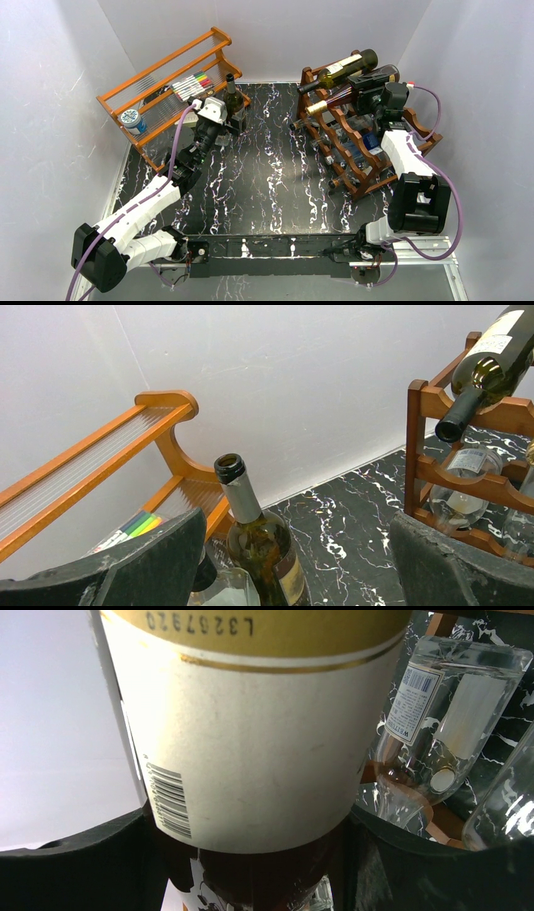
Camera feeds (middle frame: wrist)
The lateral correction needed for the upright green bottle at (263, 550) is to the left.
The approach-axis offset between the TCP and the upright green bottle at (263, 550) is 0.075 m.
